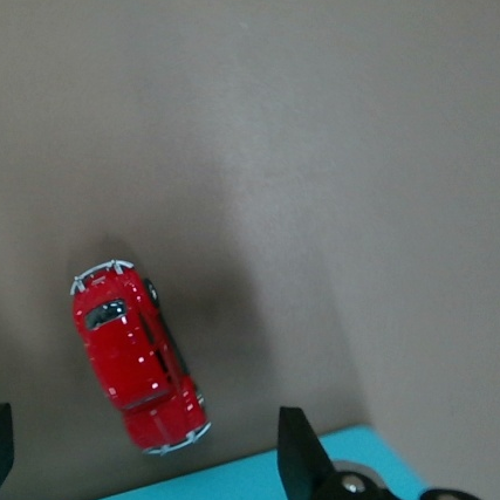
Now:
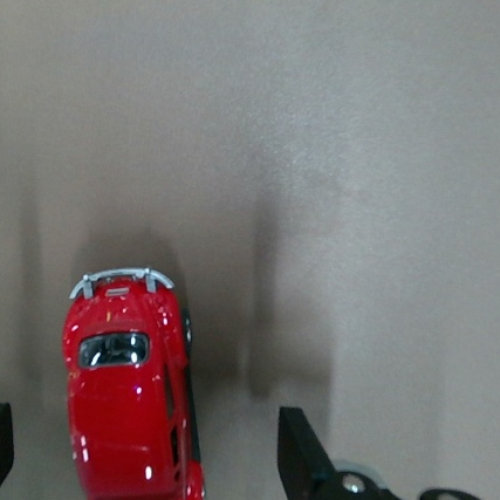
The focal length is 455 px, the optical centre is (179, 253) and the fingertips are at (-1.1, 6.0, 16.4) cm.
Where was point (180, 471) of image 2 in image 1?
[171, 376]
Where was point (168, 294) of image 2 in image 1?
[131, 272]
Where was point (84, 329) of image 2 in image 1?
[85, 309]
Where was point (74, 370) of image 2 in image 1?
[85, 335]
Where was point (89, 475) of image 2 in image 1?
[115, 397]
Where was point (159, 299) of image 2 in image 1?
[126, 276]
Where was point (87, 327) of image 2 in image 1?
[86, 308]
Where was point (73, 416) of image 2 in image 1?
[94, 359]
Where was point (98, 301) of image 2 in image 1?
[89, 290]
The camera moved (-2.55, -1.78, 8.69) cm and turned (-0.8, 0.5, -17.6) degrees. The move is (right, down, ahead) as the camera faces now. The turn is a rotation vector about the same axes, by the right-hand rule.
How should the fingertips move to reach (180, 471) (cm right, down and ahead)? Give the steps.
Same point in image 1: (171, 376)
Lens distortion: small
With the camera's turn undone = (171, 376) rotated by (0.8, -0.5, 17.6) degrees = (131, 361)
Shift in y = 361 - 471 = -110 px
Pixels from centre = 361 - 253 = 108 px
Depth = (focal length · move down - pixels from centre · move ahead) / shift = (455 · (-1.78) - 108 · 8.69) / (-110) = (-809.9 - 938.52) / (-110) = -1748.42 / (-110) = 15.9 cm
Right of the camera = (x - centre x) · depth / focal length = (180 - 179) · 15.9 / 455 = 0.0 cm
Down from the camera = (y - centre y) · depth / focal length = (471 - 253) · 15.9 / 455 = 7.6 cm
From the fingertips = (right, down, depth) - fingertips = (0.0, 7.6, 15.9) - (-1.1, 6.0, 16.4) = (1.1, 1.6, -0.5) cm
Between the fingers? maybe
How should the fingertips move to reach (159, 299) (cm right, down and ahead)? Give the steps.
Same point in image 1: (126, 276)
Lens distortion: small
With the camera's turn undone = (126, 276) rotated by (0.8, -0.5, 17.6) degrees = (119, 252)
Shift in y = 252 - 299 = -47 px
Pixels from centre = 252 - 253 = -1 px
Depth = (focal length · move down - pixels from centre · move ahead) / shift = (455 · (-1.78) - (-1) · 8.69) / (-47) = (-809.9 - (-8.69)) / (-47) = -801.21 / (-47) = 17.0 cm
Right of the camera = (x - centre x) · depth / focal length = (159 - 179) · 17.0 / 455 = -0.7 cm
Down from the camera = (y - centre y) · depth / focal length = (299 - 253) · 17.0 / 455 = 1.7 cm
From the fingertips = (right, down, depth) - fingertips = (-0.7, 1.7, 17.0) - (-1.1, 6.0, 16.4) = (0.4, -4.3, 0.6) cm
Between the fingers? no
